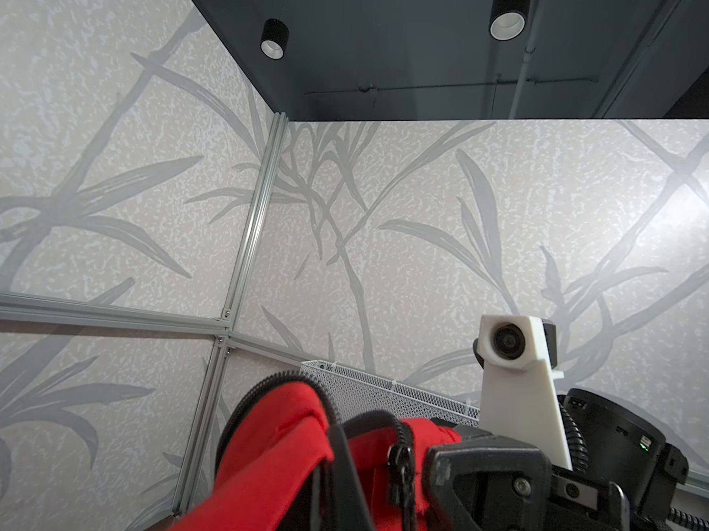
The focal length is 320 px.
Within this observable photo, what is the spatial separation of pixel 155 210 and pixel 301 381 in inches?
23.41

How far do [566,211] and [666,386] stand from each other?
31.1cm

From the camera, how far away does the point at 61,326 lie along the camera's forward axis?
1.450ft

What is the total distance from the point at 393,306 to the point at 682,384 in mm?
471

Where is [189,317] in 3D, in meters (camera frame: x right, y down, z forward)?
(-0.352, 0.102, 0.650)

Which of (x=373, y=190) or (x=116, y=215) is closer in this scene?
(x=116, y=215)

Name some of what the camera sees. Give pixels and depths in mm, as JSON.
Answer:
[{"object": "slider", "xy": [399, 464], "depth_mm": 141}]

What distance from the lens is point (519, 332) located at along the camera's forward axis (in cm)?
21.4

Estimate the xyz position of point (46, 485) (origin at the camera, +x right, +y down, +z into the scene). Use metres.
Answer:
(-0.480, 0.320, 0.455)

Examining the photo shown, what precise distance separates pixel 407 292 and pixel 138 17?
26.43 inches

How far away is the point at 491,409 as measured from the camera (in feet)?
0.736

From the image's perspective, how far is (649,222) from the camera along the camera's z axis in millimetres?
628

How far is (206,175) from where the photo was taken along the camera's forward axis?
669mm

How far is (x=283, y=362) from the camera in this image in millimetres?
745

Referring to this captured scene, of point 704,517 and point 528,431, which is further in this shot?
point 704,517

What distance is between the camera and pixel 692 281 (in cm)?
59.6

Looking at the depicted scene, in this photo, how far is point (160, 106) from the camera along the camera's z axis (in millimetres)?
541

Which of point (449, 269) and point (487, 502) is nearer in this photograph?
point (487, 502)
